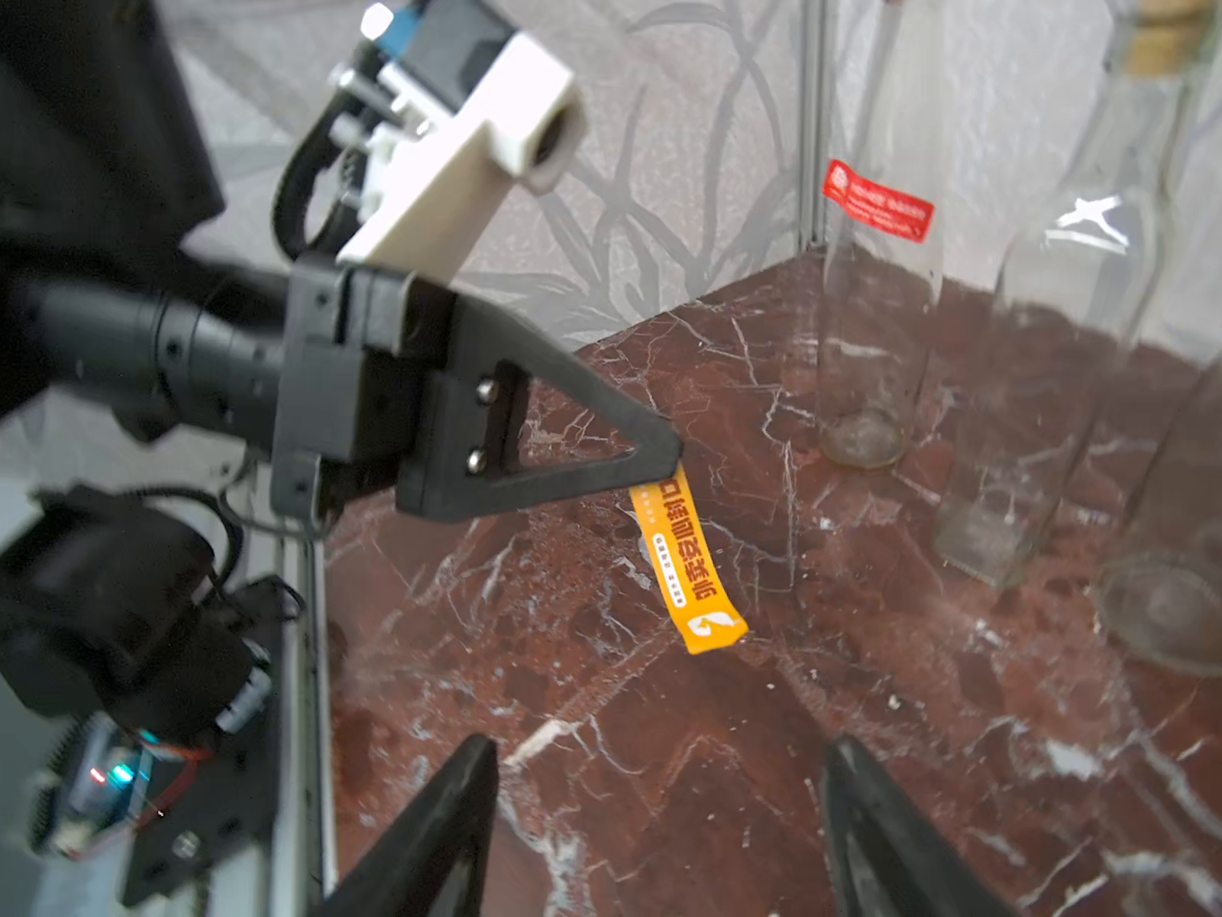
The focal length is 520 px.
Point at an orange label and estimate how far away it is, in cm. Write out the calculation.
Pixel: (691, 565)
Edge pixels: (655, 576), (709, 554)
Size in pixels = sqrt((709 - 655)**2 + (576 - 554)**2) = 58 px
Physical size ~ 2.0 cm
Distance from the camera = focal length * physical size / size in pixels = 520 * 2.0 / 58 = 17.9 cm
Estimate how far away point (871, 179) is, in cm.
29.4
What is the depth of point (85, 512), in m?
0.263
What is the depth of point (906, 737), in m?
0.264
